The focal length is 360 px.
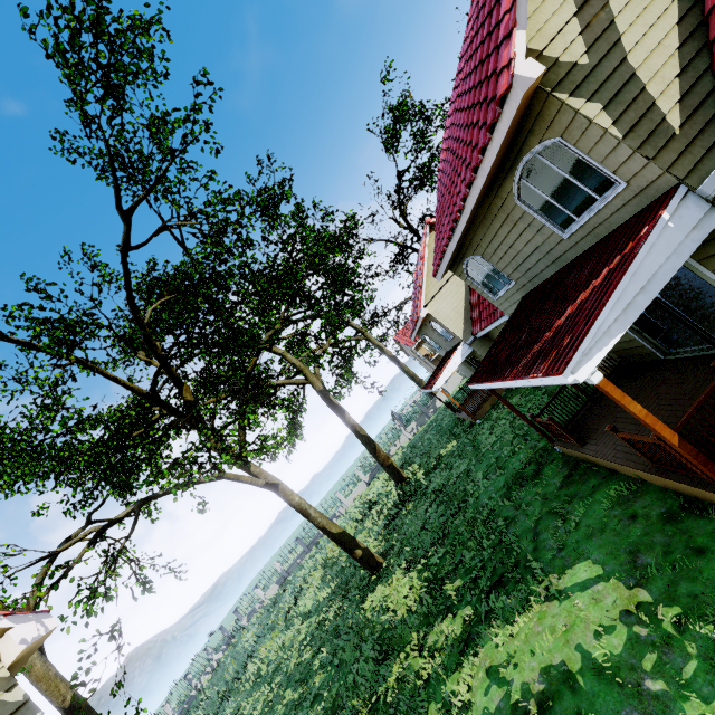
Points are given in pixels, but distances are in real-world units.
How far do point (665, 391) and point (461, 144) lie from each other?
23.6 ft

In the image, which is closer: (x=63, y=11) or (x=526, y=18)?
(x=526, y=18)

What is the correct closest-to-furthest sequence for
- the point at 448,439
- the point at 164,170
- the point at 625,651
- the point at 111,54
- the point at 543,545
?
the point at 625,651 < the point at 543,545 < the point at 111,54 < the point at 164,170 < the point at 448,439

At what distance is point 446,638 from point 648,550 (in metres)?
5.17

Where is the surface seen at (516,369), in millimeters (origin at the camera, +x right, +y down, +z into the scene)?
(3082, 227, 6922)

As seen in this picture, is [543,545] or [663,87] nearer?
[663,87]

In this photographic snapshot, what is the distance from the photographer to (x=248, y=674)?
20.3 m

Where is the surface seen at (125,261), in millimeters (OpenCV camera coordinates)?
(-9103, -3751, 14039)

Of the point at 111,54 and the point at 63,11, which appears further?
the point at 111,54

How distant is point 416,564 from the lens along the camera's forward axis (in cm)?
1303

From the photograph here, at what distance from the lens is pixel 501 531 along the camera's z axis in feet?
32.4

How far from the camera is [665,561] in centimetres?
541

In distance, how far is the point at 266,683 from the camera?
57.9 feet

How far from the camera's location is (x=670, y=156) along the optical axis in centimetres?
506

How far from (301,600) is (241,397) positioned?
1726cm

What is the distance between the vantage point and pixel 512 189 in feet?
24.7

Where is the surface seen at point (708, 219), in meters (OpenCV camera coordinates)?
(4.91, -1.93, 4.99)

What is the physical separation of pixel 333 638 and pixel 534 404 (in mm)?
12556

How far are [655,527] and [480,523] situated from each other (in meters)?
5.65

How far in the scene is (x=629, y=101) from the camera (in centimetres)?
519

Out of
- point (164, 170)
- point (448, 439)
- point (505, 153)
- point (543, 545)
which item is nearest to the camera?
point (505, 153)

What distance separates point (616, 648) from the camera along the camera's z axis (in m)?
5.09

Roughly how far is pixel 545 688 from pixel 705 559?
307 cm
